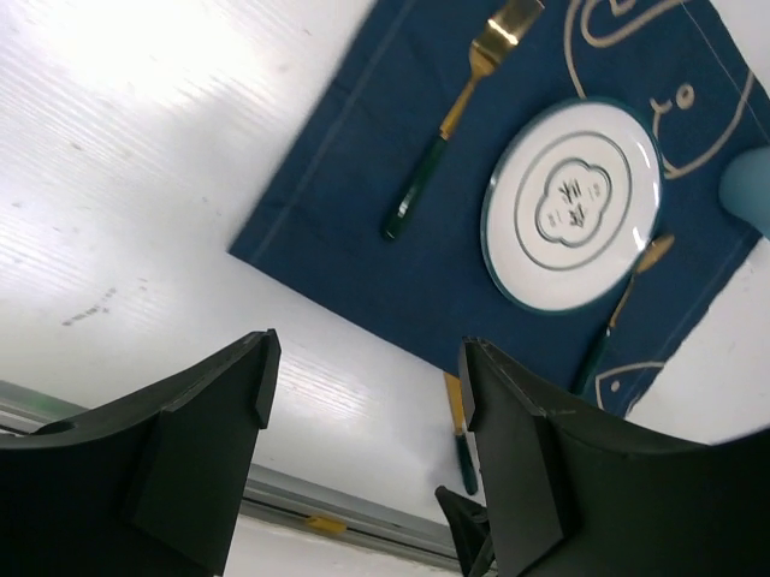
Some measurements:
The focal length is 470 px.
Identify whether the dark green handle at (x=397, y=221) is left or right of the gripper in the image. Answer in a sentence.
The lateral correction needed for the dark green handle at (x=397, y=221) is to the right.
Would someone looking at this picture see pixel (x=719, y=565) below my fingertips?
Yes.
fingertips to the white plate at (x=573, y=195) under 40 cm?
Yes.
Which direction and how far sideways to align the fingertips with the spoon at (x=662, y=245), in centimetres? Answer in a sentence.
The lateral move that lines the hand up with the spoon at (x=662, y=245) is 27.1 cm to the right.
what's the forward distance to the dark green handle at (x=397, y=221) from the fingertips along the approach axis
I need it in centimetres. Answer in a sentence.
The approach depth from the fingertips to the dark green handle at (x=397, y=221) is about 18.1 cm.
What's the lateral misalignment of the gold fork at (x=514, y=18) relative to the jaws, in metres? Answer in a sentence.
Compared with the fingertips, the gold fork at (x=514, y=18) sits off to the side by 0.094 m to the right.
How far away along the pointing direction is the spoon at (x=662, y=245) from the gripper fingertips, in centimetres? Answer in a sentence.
To be level with the spoon at (x=662, y=245), the gripper must still advance 24.2 cm.
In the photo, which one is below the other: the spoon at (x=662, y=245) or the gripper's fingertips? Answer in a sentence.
In the photo, the gripper's fingertips are below the spoon at (x=662, y=245).
